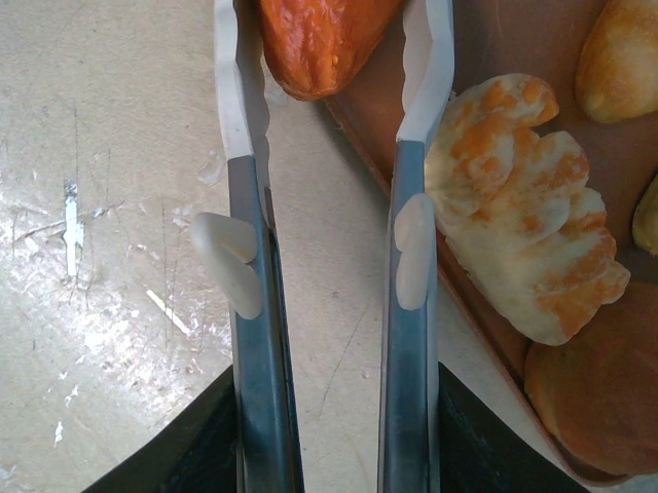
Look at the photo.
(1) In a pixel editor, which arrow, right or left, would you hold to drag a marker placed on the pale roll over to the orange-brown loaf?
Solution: Left
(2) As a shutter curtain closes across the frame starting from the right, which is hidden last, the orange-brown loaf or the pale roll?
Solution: The orange-brown loaf
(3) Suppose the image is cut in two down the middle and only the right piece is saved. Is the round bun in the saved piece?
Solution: Yes
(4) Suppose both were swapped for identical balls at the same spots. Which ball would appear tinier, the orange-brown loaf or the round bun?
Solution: The round bun
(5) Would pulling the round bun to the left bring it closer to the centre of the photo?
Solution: Yes
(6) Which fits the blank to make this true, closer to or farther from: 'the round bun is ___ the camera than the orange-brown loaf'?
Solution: Farther from
